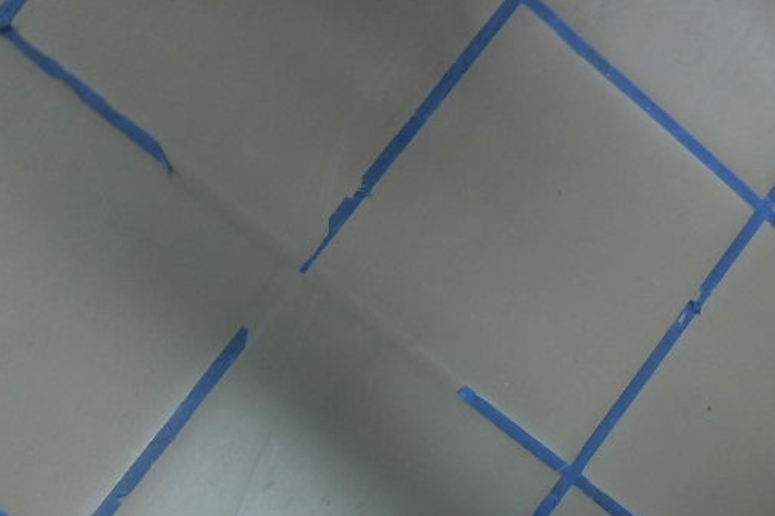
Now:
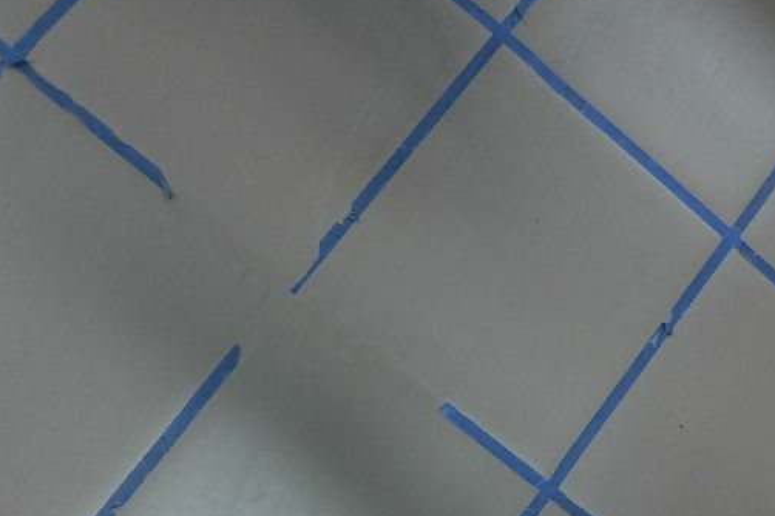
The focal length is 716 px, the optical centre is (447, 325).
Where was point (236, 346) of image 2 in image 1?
[243, 329]
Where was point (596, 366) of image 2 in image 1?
[620, 346]
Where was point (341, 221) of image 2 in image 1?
[352, 196]
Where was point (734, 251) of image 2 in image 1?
[766, 224]
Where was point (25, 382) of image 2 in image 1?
[23, 367]
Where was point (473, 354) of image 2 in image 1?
[491, 335]
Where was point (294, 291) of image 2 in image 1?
[303, 269]
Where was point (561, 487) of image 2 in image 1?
[583, 472]
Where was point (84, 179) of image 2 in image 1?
[79, 153]
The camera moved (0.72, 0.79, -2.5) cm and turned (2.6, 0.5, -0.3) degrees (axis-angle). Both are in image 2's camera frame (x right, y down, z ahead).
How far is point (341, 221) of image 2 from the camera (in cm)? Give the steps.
Same point in image 1: (352, 196)
Lens distortion: small
Without the rotation = (352, 196) rotated by (-2.6, -0.5, 0.3) degrees = (347, 229)
Disparity in y = 229 − 221 = 8 px, too small to triangulate
Depth by eye ≈ 51.1 cm
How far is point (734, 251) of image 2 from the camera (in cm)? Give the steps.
Same point in image 1: (766, 224)
Lens distortion: small
Without the rotation = (766, 224) rotated by (-2.6, -0.5, 0.3) degrees = (757, 259)
Disparity in x = 757 − 734 = 23 px
Pixels from centre = 757 − 447 = 310 px
Depth = (focal length × move right − pixels from centre × move ahead) / disparity = (716 × 0.72 − 310 × (-2.5)) / 23 = (515.52 − (-775)) / 23 = 1290.52 / 23 = 56.1 cm
